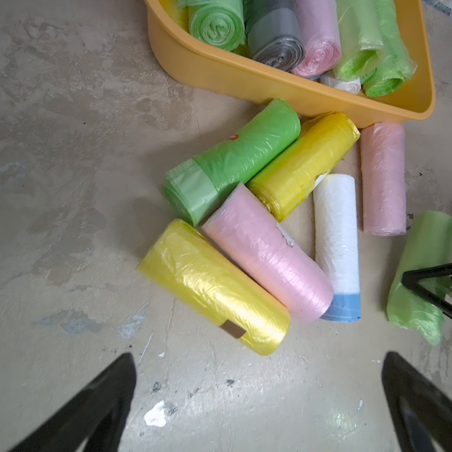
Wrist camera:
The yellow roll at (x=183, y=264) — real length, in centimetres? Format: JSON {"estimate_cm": 12.6}
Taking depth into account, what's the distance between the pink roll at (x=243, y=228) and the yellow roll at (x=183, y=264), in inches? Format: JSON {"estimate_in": 2.1}
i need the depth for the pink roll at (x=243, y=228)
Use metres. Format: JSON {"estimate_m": 0.206}
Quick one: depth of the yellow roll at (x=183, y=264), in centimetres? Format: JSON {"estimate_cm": 18.5}
